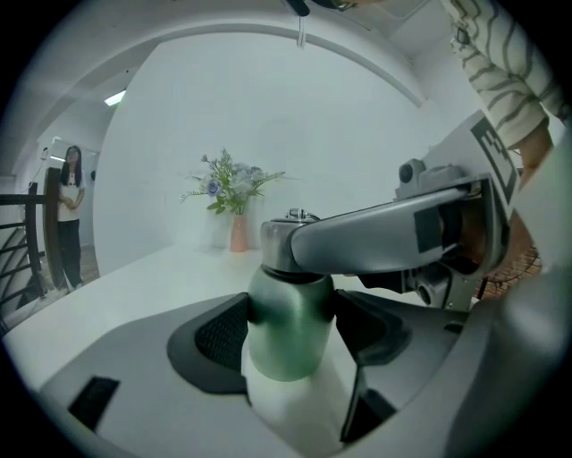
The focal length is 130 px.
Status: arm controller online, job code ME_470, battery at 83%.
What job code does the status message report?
The job code is ME_470.
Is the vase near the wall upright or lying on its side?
Upright
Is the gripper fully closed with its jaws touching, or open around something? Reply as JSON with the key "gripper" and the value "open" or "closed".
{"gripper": "open"}
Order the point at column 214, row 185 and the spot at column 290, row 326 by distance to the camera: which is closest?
The spot at column 290, row 326.
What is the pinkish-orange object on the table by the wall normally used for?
Holding flowers
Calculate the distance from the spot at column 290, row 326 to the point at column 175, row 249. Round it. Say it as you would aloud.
Fifty-one centimetres.
